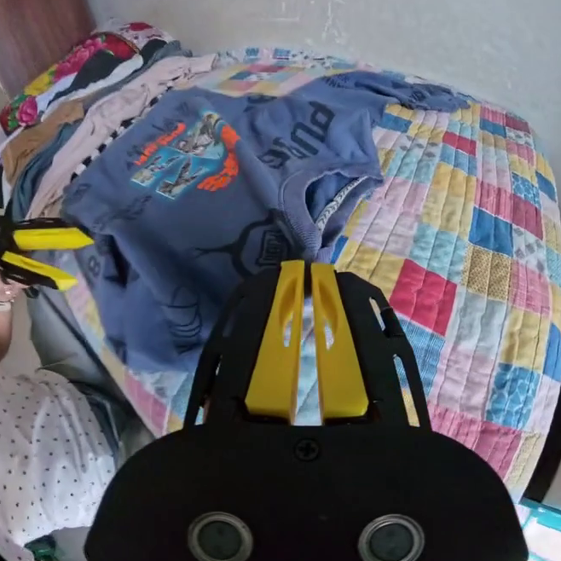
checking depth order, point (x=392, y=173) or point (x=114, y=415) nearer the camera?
point (x=392, y=173)

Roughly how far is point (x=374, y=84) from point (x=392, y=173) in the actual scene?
approximately 28.4 centimetres

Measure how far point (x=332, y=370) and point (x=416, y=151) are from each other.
approximately 39.7 centimetres

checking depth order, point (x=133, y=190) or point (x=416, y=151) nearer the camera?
point (x=416, y=151)

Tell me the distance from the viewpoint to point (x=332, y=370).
approximately 6.9 centimetres

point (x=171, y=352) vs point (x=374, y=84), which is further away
point (x=374, y=84)

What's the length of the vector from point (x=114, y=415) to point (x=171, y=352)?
approximately 36.3 centimetres

